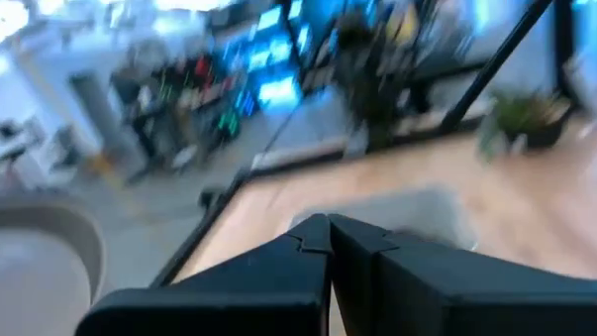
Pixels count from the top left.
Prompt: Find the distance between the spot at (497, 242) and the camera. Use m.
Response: Approximately 0.377 meters

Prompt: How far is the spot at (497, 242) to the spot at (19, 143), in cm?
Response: Approximately 545.5 centimeters

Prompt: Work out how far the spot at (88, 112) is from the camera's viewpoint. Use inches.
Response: Approximately 172.4 inches

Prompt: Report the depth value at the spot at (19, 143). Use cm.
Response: Approximately 413.9 centimeters

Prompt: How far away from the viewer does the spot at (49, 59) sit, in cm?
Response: Approximately 416.9 centimeters

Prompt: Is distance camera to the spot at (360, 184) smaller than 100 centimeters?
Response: Yes

